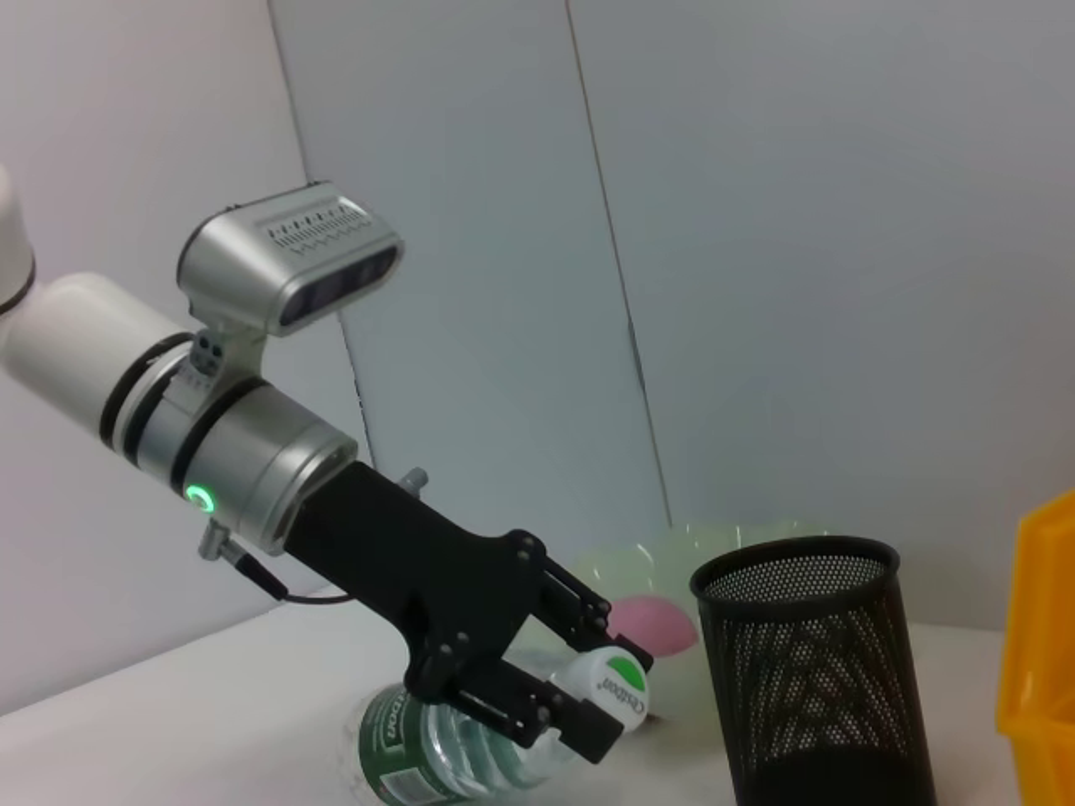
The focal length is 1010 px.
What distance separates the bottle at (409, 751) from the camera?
About 18.3 inches from the camera.
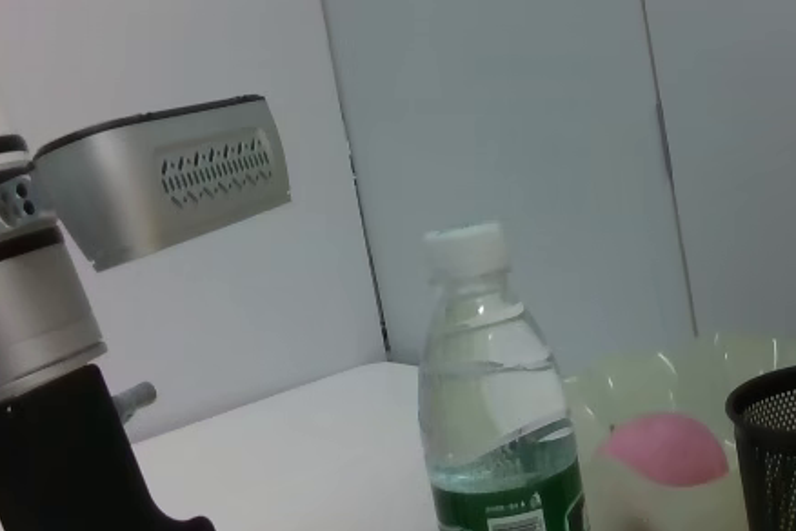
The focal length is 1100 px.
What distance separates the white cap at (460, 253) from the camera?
About 16.3 inches from the camera.
